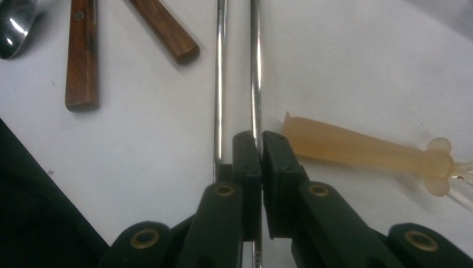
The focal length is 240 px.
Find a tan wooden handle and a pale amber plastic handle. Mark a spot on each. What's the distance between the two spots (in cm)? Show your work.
Tan wooden handle: pixel (171, 34), depth ≈ 14.1 cm
Pale amber plastic handle: pixel (322, 142), depth ≈ 11.6 cm
Gap in the image plane ≈ 10.1 cm
Depth gap = 14.1 − 11.6 = 2.5 cm
Straight-line distance = √(gap in the image plane² + depth gap²) = √(10.1² + 2.5²) = 10.4 cm
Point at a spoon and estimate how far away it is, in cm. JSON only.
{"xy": [17, 32], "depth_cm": 15.3}
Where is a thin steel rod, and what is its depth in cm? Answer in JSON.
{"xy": [219, 22], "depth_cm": 15.4}
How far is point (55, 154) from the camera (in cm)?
13.8
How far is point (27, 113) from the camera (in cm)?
14.6
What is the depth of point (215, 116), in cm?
13.8
